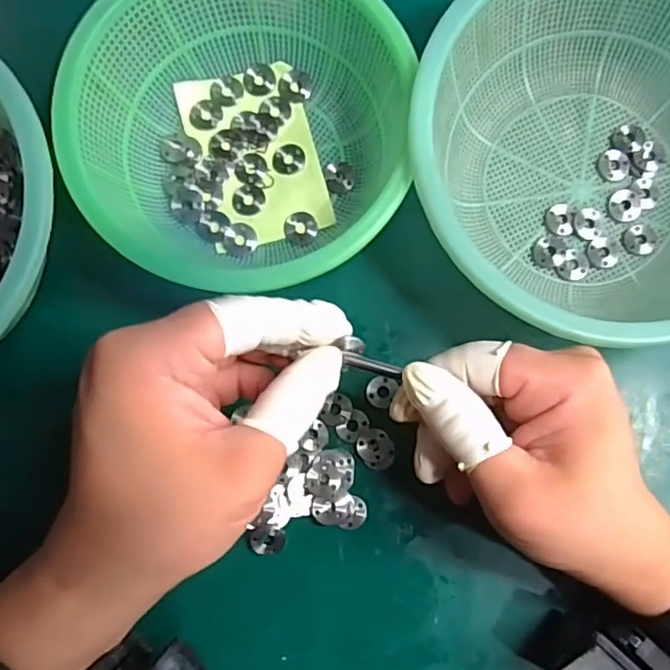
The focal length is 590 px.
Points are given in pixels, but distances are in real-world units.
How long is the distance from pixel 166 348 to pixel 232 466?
4.6 centimetres

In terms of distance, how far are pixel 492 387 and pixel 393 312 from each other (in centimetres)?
9.5

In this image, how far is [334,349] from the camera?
239mm

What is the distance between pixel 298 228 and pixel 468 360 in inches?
5.17

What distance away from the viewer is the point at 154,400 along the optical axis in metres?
0.199

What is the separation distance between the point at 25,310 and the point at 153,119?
0.392 feet

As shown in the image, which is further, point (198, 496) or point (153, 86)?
point (153, 86)

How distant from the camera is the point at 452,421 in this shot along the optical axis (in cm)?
22.1

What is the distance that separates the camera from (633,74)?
0.320 m

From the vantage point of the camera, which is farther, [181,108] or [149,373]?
[181,108]

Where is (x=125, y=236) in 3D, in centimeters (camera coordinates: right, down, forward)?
(-9.4, -4.2, 28.6)

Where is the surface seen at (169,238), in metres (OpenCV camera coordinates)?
(-0.081, -0.045, 0.310)

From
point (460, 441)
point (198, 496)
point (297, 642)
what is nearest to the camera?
point (198, 496)

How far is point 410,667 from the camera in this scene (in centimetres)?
27.1

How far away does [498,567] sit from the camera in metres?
0.276

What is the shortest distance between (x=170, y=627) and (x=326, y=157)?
25.0 cm

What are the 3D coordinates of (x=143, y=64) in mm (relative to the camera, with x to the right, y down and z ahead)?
(-93, -132, 323)

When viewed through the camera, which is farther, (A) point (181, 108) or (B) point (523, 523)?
(A) point (181, 108)

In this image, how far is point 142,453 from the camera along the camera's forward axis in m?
0.195

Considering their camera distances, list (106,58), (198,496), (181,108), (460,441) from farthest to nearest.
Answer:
(181,108) → (106,58) → (460,441) → (198,496)

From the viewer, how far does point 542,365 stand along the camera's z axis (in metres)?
0.221

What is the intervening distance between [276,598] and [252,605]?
1.2 cm

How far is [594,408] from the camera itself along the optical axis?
211 millimetres
